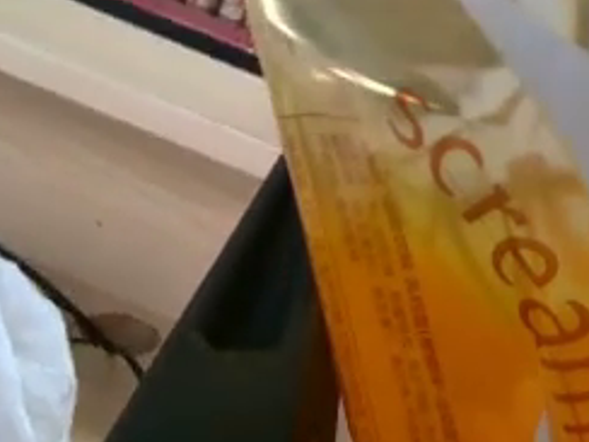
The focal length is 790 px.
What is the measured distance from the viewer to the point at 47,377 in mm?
368

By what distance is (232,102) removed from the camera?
17.65 inches

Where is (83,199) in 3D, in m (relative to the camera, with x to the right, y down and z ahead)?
(-0.133, -0.016, 0.561)

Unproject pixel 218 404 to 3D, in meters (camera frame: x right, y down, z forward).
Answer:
(-0.006, 0.017, 0.079)

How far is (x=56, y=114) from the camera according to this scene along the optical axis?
0.548m

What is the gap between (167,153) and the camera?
0.533m

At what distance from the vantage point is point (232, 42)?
1.848m

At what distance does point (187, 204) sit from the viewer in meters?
0.541

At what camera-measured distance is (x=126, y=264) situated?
22.32 inches

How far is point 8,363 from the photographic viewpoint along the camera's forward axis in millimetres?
372

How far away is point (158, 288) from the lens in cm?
56.5
